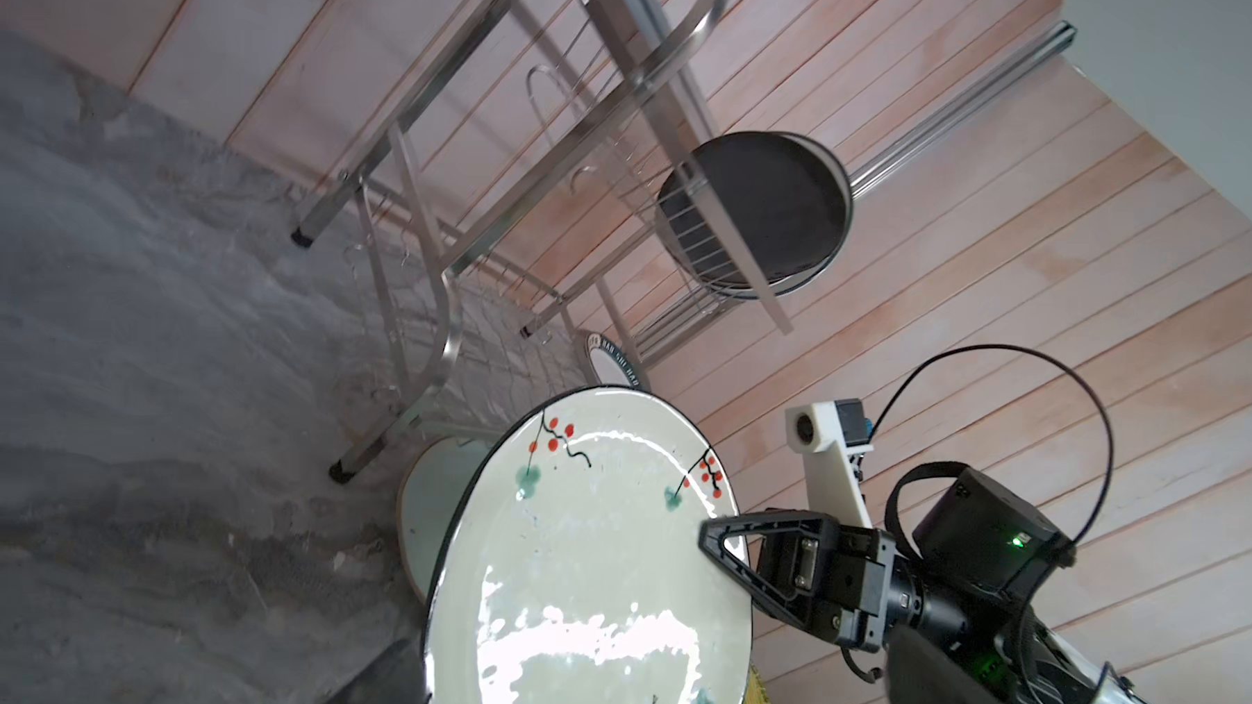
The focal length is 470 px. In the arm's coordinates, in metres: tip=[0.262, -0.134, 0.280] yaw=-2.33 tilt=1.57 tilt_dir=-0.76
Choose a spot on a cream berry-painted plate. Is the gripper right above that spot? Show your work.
Cream berry-painted plate: at (590, 624)
Where the gripper would land: below the image
Offset right in the image ~ 0.046 m
Offset up in the image ~ 0.070 m
Image right, in the arm's axes = (cos(yaw), sin(yaw)) = (cos(-2.33), sin(-2.33)) = (-0.688, -0.725)
Image up, in the arm's axes = (-sin(yaw), cos(yaw)) = (0.725, -0.688)
Move = offset right * image right + offset up * image up = 0.046 * (-0.688, -0.725) + 0.070 * (0.725, -0.688) = (0.019, -0.082) m
Goal = tip + move = (0.262, -0.134) + (0.019, -0.082) = (0.281, -0.216) m
Length of the move = sqrt(0.019**2 + (-0.082)**2) = 0.084 m
Lined up (within 0.02 m)? 0.084 >= 0.02, so no
